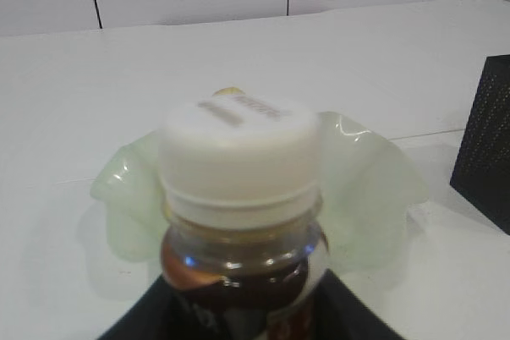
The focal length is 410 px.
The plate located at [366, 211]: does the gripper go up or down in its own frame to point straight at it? down
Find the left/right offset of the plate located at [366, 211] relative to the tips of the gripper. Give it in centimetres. 8.7 to the right
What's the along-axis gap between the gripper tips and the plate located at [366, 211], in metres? 0.169
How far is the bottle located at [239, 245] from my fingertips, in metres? 0.036
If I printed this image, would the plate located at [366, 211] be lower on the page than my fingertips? no
